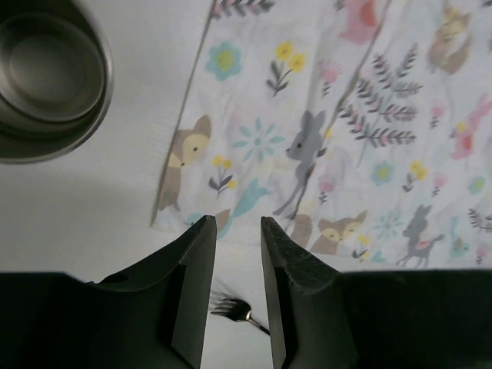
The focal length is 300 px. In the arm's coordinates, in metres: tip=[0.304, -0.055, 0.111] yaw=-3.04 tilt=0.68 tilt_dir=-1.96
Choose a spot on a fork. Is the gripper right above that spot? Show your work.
Fork: pixel (234, 309)
Going straight down, the gripper lands at: (196, 174)
Gap right in the picture ≈ 0.032 m
Gap up in the picture ≈ -0.143 m
Picture right, in the arm's axes = (cos(yaw), sin(yaw)) = (cos(-3.04), sin(-3.04)) = (-0.995, -0.101)
Picture up, in the arm's axes = (-sin(yaw), cos(yaw)) = (0.101, -0.995)
Move = gap right × picture right + gap up × picture up = 0.032 × (-0.995, -0.101) + (-0.143) × (0.101, -0.995) = (-0.046, 0.139) m
New position = tip + move = (0.304, -0.055) + (-0.046, 0.139) = (0.258, 0.084) m
Length of the move = √((-0.046)² + 0.139²) = 0.146 m
Lined up (within 0.02 m)? 0.146 ≥ 0.02, so no
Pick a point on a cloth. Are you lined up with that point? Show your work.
Cloth: pixel (335, 119)
Going straight down, the gripper lands at: (196, 174)
Gap right in the picture ≈ 0.127 m
Gap up in the picture ≈ 0.038 m
Picture right, in the arm's axes = (cos(yaw), sin(yaw)) = (cos(-3.04), sin(-3.04)) = (-0.995, -0.101)
Picture up, in the arm's axes = (-sin(yaw), cos(yaw)) = (0.101, -0.995)
Move = gap right × picture right + gap up × picture up = 0.127 × (-0.995, -0.101) + 0.038 × (0.101, -0.995) = (-0.123, -0.051) m
New position = tip + move = (0.304, -0.055) + (-0.123, -0.051) = (0.181, -0.106) m
Length of the move = √((-0.123)² + (-0.051)²) = 0.133 m
Lined up (within 0.02 m)? 0.133 ≥ 0.02, so no
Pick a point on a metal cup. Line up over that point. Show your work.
Metal cup: pixel (55, 58)
Going straight down, the gripper lands at: (196, 174)
Gap right in the picture ≈ -0.082 m
Gap up in the picture ≈ 0.083 m
Picture right, in the arm's axes = (cos(yaw), sin(yaw)) = (cos(-3.04), sin(-3.04)) = (-0.995, -0.101)
Picture up, in the arm's axes = (-sin(yaw), cos(yaw)) = (0.101, -0.995)
Move = gap right × picture right + gap up × picture up = -0.082 × (-0.995, -0.101) + 0.083 × (0.101, -0.995) = (0.090, -0.074) m
New position = tip + move = (0.304, -0.055) + (0.090, -0.074) = (0.394, -0.129) m
Length of the move = √(0.090² + (-0.074)²) = 0.117 m
Lined up to begin with (within 0.02 m)? 0.117 ≥ 0.02, so no
